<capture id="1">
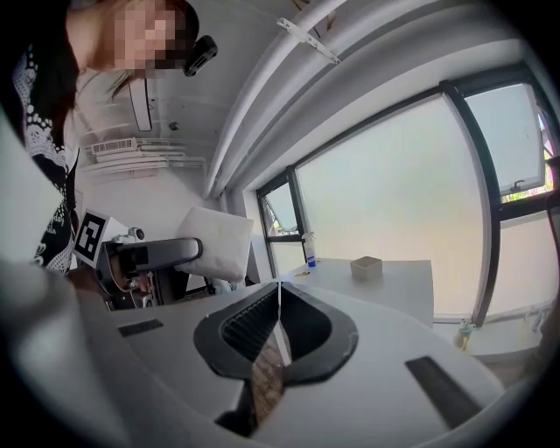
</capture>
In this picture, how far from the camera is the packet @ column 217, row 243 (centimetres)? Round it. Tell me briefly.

16 centimetres, roughly.

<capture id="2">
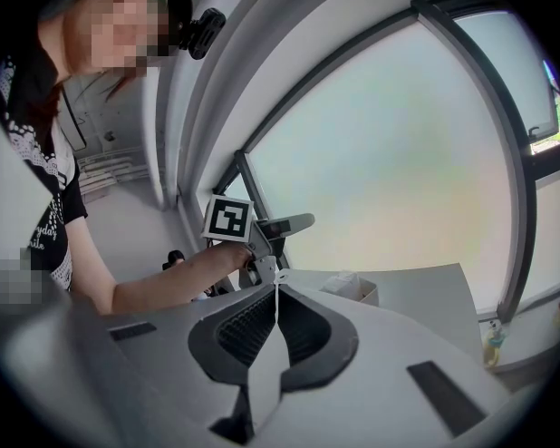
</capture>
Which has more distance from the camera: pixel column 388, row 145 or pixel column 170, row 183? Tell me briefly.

Looks like pixel column 170, row 183.

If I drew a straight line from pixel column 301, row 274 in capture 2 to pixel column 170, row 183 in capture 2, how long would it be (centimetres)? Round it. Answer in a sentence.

The distance is about 178 centimetres.

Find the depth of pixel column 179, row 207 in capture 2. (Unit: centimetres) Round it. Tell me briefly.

195 centimetres, roughly.

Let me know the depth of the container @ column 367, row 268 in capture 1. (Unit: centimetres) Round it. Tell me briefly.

Close to 50 centimetres.

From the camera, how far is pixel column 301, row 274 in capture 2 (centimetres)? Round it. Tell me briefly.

Looks like 63 centimetres.

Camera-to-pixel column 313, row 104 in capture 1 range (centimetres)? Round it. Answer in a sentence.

It's about 80 centimetres away.

